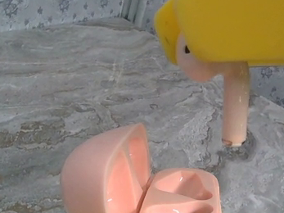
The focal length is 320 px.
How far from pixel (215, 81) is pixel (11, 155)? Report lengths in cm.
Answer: about 40.4 cm
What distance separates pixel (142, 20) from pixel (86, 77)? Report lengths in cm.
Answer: about 37.7 cm
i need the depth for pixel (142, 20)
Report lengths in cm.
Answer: about 81.7 cm
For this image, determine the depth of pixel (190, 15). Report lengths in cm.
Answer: about 6.2 cm
